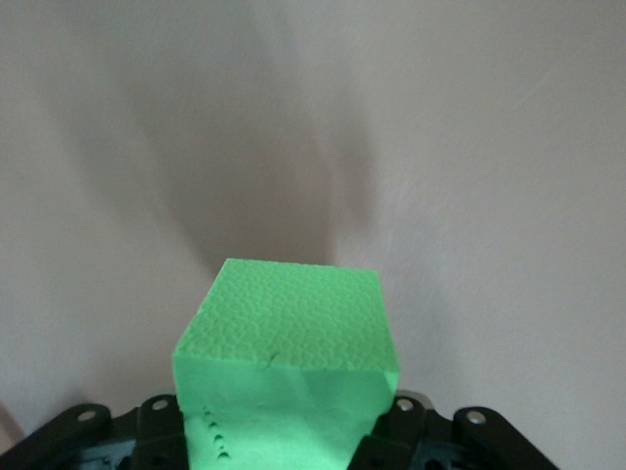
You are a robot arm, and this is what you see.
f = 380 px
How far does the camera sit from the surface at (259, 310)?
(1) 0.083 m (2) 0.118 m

2

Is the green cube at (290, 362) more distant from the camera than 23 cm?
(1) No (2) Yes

1

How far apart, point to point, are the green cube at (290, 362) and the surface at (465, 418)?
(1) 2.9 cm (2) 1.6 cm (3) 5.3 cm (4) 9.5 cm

3

